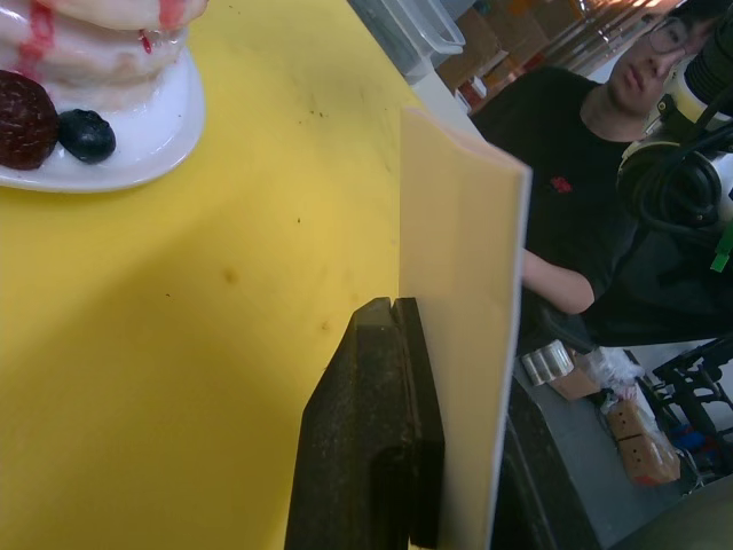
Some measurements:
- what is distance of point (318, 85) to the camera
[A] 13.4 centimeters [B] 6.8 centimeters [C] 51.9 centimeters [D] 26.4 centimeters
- D
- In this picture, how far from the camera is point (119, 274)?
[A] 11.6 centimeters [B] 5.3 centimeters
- A
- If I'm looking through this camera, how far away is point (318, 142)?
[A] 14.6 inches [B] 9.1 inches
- B
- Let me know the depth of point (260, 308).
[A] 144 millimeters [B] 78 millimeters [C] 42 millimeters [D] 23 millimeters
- A
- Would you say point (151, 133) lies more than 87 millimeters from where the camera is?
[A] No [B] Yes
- B
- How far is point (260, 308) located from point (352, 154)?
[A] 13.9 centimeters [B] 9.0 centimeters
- A
